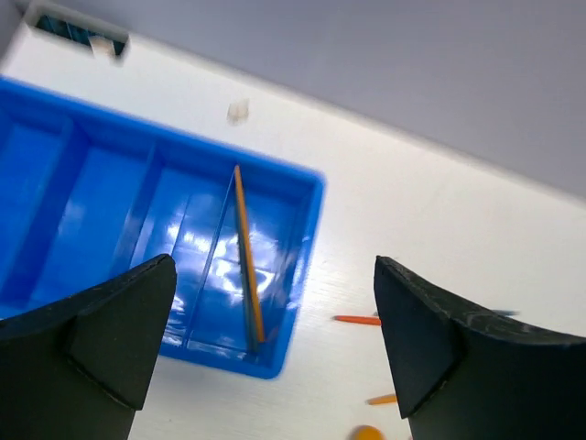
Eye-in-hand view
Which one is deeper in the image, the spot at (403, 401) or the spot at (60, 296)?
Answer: It's the spot at (60, 296).
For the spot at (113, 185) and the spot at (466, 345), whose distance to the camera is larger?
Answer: The spot at (113, 185) is further.
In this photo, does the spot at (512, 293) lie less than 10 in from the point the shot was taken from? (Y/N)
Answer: N
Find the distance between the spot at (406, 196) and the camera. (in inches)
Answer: Maybe 18.7 in.
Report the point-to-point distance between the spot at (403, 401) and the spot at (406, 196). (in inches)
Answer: Roughly 15.6 in.
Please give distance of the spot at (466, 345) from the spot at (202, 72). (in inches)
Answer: It's about 18.3 in.
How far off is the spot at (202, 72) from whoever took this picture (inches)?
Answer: Estimated at 18.0 in.
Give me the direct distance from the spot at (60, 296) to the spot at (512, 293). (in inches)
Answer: That's roughly 21.5 in.
